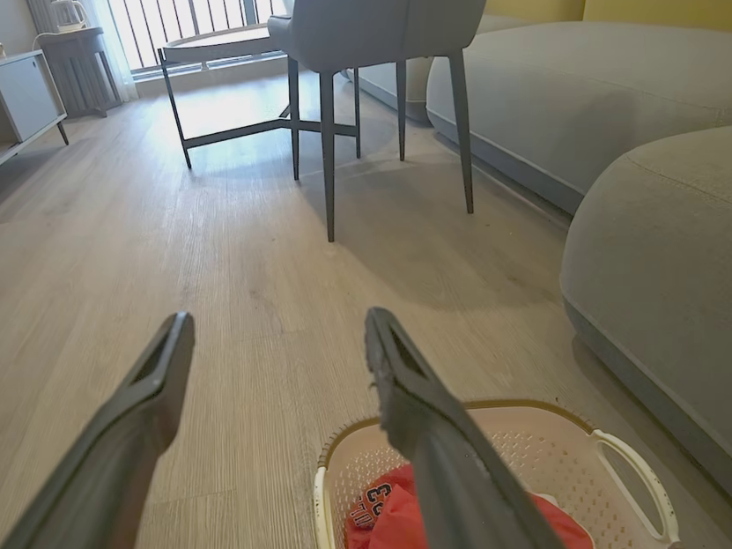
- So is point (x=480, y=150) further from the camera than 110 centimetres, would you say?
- yes
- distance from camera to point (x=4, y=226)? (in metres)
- Its depth is about 1.374 metres.
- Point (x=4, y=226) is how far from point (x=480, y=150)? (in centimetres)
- Around 169.6 centimetres, point to point.
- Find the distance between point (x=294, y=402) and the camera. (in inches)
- 28.8 inches, roughly.
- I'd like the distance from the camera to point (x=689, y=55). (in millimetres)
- I'd say 1003 millimetres.
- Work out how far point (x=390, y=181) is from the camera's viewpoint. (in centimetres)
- 145.9 centimetres or so.
